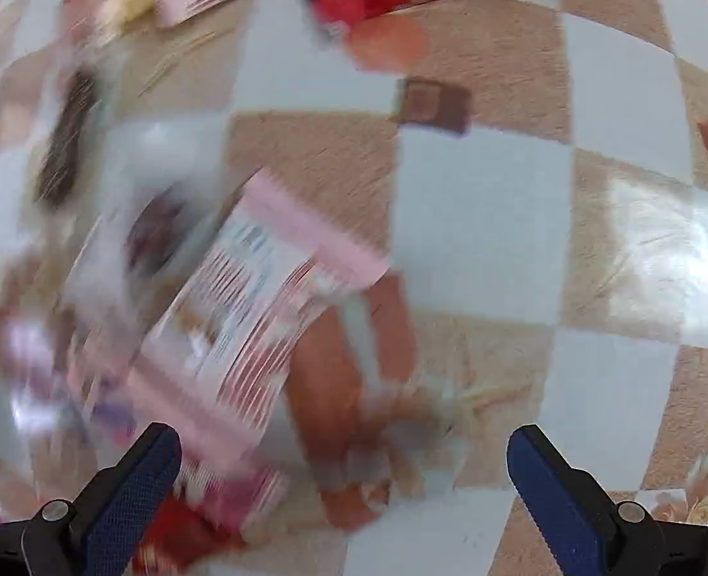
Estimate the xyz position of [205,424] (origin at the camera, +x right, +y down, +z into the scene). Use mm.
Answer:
(-57, 52, 139)

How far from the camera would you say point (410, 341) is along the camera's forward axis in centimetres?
14.2

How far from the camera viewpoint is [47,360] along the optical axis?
163 millimetres

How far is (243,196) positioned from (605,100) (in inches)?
6.07

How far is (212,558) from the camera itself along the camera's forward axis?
6.13 inches

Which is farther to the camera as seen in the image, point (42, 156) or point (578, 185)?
point (42, 156)

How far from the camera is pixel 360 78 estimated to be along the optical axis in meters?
0.139

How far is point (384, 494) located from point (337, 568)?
0.160ft

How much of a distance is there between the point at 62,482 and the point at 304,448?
0.535 feet

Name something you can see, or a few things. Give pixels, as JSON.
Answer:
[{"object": "pink packet", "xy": [250, 324]}]

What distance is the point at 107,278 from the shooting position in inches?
6.11

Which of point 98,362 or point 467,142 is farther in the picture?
point 98,362

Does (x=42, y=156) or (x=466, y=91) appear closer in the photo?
(x=466, y=91)

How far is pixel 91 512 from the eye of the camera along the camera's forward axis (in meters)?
0.056

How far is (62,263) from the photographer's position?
0.159 m

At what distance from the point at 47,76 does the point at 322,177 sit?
190mm

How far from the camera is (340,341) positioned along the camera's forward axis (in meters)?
0.144

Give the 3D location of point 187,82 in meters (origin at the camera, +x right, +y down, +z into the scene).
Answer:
(-0.072, -0.091, 0.147)
